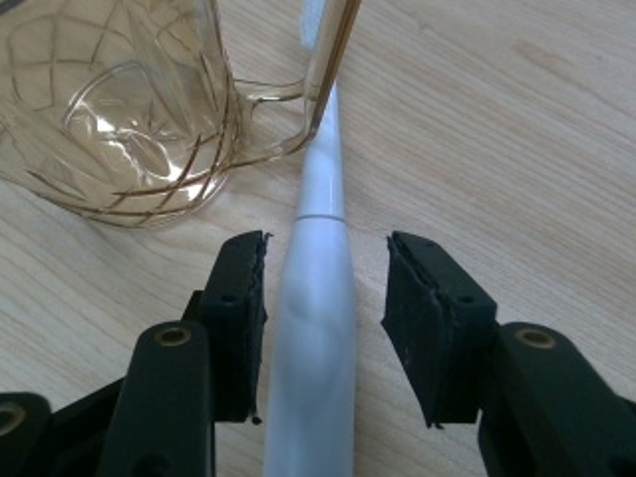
- nearest to cam (the point at (446,132)|the point at (181,92)): the point at (181,92)
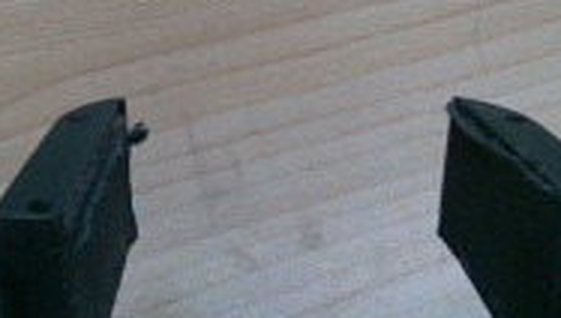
- nearest to cam (the point at (106,163)|the point at (214,25)): the point at (106,163)
